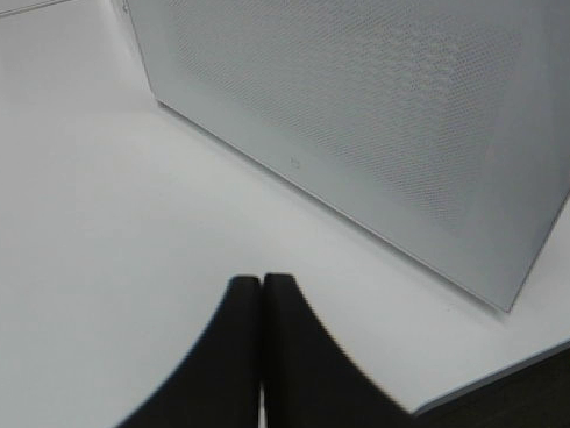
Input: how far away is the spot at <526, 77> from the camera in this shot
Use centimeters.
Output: 24.9 cm
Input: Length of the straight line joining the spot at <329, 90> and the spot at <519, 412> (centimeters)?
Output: 104.8 cm
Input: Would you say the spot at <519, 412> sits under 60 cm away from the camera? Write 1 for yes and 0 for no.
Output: 0
